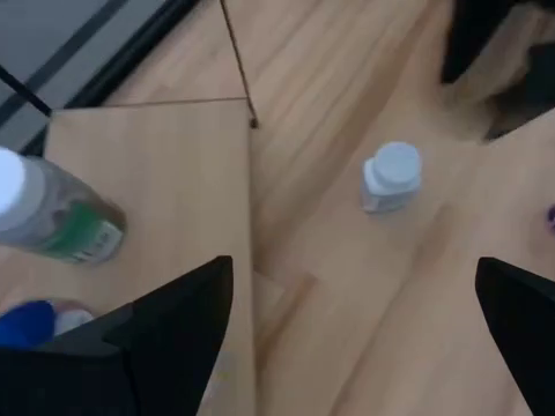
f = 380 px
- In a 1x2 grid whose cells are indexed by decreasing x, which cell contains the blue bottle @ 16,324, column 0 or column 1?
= column 1
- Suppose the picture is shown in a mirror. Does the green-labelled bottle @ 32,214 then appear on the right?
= yes
